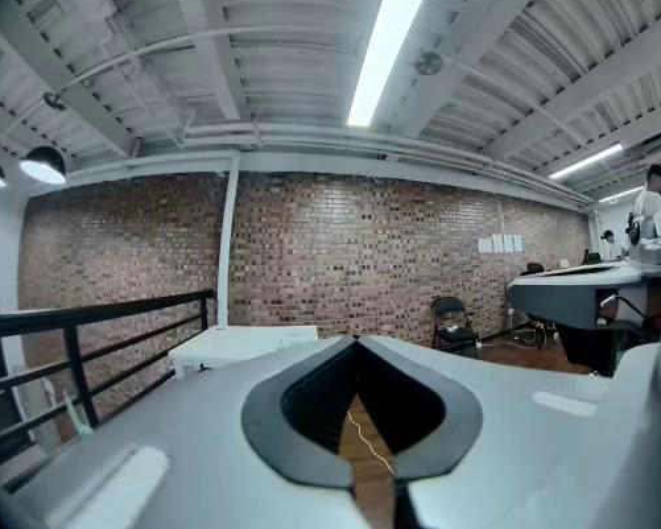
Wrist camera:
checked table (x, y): Checked table not visible.
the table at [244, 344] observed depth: 1.07 meters.
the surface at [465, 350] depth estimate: 2.27 meters.
